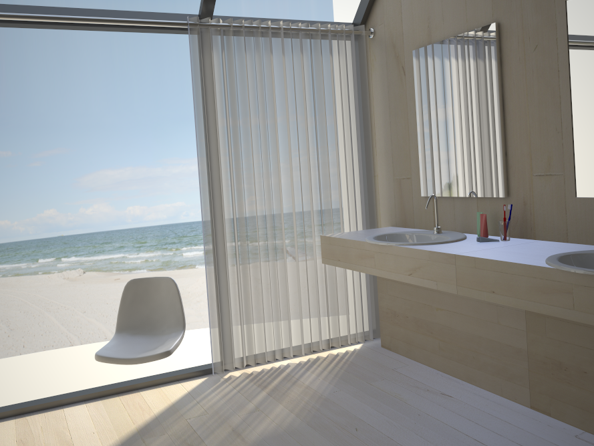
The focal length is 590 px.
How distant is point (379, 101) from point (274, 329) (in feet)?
5.31

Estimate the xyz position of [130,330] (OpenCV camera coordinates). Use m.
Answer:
(-0.86, 0.56, 3.07)

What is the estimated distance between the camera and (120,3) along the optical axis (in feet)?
42.1

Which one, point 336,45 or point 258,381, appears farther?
point 336,45

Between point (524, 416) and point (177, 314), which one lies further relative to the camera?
point (177, 314)

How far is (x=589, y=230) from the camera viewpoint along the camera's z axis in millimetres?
2610

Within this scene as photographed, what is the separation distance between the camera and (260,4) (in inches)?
532

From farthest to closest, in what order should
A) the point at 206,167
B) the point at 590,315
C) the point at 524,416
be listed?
the point at 206,167
the point at 524,416
the point at 590,315

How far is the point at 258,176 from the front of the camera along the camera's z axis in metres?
3.57

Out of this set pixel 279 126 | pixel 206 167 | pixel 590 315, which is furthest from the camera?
pixel 279 126

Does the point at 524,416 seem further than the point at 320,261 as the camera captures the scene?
No

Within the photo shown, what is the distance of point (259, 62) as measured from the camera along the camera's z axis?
3.52m

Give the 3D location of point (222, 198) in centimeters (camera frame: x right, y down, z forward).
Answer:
(-43, -14, 344)

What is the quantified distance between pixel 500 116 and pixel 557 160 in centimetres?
38

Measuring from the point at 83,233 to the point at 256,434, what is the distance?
1116cm

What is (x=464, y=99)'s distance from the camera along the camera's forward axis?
3154 mm

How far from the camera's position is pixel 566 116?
264 cm

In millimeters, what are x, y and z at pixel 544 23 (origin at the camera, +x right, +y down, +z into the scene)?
(1130, -908, 2683)

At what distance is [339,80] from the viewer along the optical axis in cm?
377

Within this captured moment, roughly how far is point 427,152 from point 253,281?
1290mm

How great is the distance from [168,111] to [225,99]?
10.3 metres

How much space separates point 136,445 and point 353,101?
2.39 metres

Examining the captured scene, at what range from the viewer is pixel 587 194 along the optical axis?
260 centimetres
